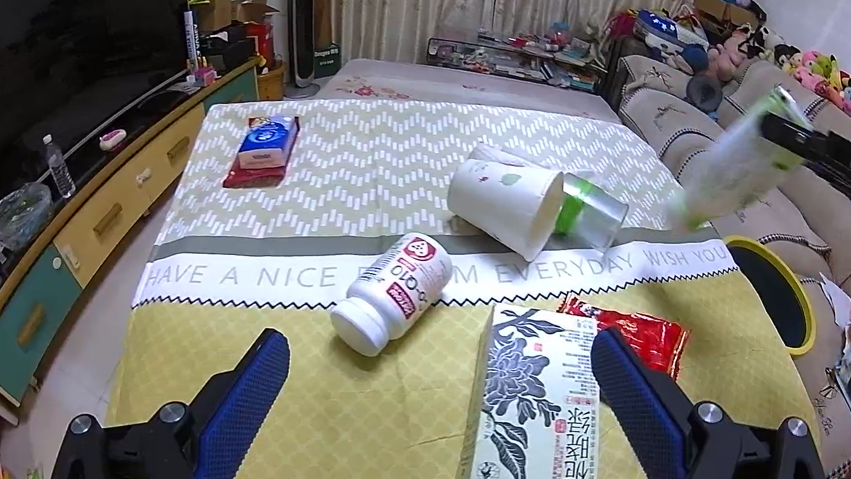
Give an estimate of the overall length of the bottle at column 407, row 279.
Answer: About 8.9 cm, I think.
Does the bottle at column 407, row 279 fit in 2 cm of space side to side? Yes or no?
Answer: no
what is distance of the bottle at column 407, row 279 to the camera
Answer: I'd estimate 23.1 cm.
